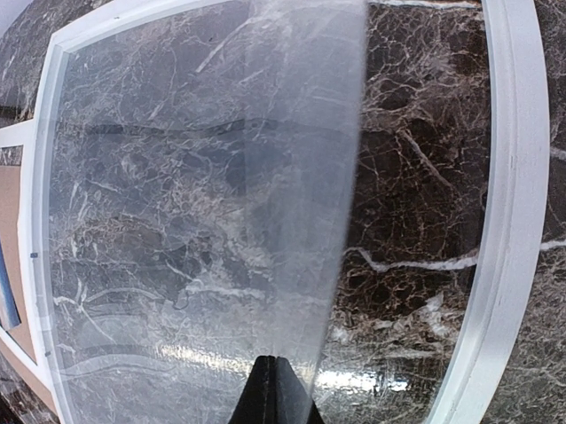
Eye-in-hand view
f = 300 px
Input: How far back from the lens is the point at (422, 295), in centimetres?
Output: about 11cm
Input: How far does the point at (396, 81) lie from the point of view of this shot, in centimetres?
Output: about 11cm
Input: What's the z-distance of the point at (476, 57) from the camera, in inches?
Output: about 4in
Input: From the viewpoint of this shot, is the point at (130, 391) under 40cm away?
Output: yes
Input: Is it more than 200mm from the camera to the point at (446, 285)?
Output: no
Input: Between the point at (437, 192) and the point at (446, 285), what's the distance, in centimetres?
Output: about 4cm
